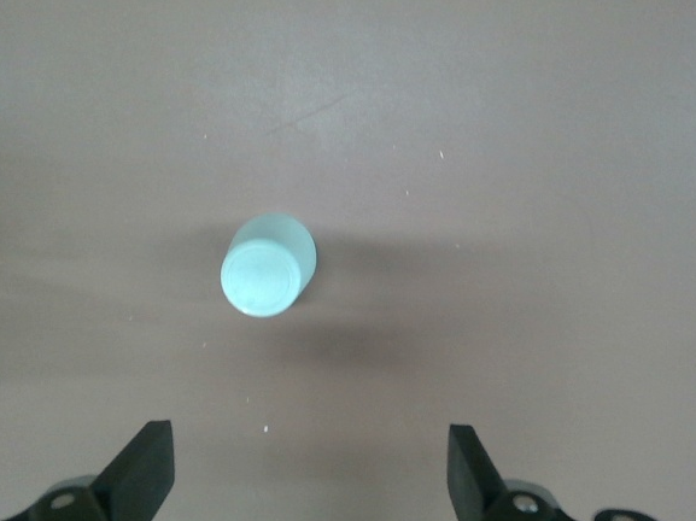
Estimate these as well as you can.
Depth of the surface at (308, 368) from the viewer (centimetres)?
43.0 cm
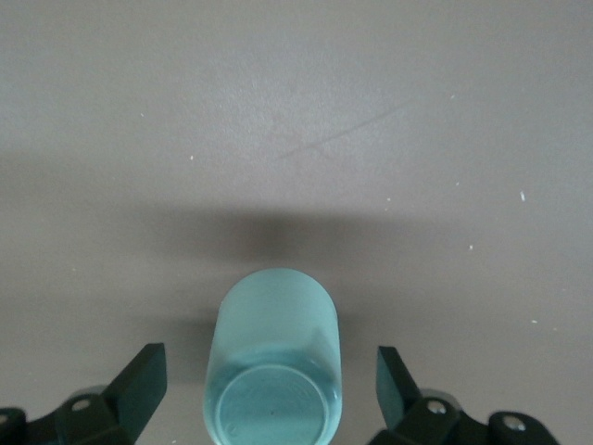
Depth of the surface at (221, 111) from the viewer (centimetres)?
20.6 cm
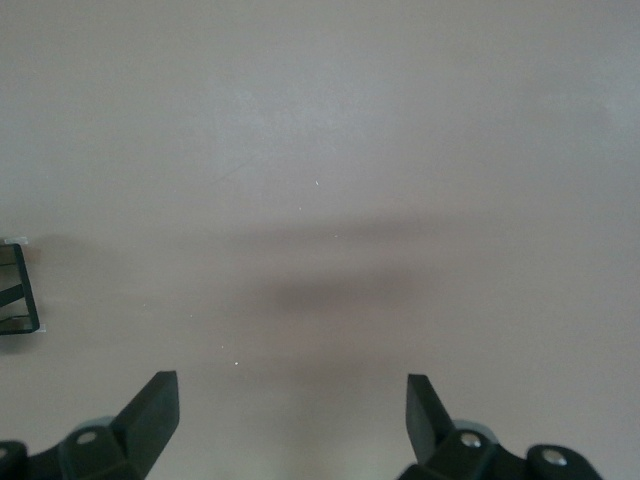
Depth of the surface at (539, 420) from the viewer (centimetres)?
62.9 cm
